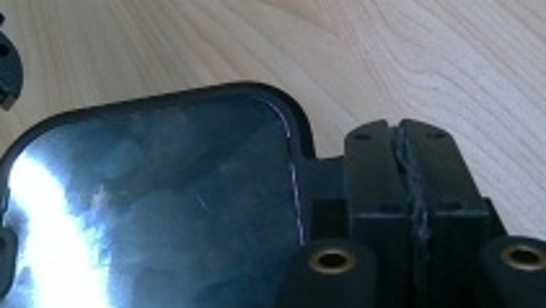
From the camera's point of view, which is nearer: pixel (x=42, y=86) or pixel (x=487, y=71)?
Pixel (x=487, y=71)

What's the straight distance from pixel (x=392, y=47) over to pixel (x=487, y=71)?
1.7 inches

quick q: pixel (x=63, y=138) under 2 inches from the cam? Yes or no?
No

